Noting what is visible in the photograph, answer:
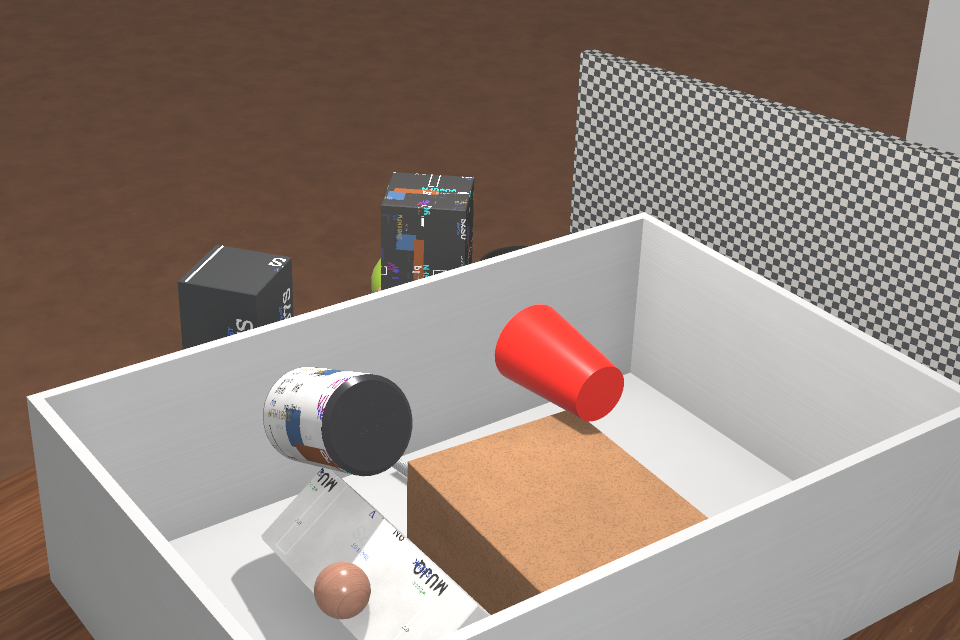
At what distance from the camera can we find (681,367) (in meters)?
1.46

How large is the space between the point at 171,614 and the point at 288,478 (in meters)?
0.33

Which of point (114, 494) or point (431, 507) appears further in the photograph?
point (431, 507)

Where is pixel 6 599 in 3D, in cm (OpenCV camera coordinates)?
(-36.7, 21.6, 121.0)

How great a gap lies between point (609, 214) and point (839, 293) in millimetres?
312

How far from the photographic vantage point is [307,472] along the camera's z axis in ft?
4.37

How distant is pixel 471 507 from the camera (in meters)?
1.17

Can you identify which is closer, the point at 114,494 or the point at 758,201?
the point at 114,494

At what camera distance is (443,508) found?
3.890 ft

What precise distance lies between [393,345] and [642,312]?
28.0 centimetres

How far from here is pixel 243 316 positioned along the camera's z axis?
4.103ft

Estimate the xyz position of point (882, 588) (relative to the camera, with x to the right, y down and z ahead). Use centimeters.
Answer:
(30.9, 20.6, 119.9)

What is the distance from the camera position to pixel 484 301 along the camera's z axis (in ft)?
4.50

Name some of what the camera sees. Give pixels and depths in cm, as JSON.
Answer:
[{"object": "ball", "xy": [342, 590], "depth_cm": 107.5}, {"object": "cup", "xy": [558, 363], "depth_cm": 126.5}]

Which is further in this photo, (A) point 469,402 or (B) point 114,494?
(A) point 469,402

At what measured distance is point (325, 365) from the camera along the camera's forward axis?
1295mm

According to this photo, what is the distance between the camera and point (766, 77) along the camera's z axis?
4284 mm

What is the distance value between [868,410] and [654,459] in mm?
209
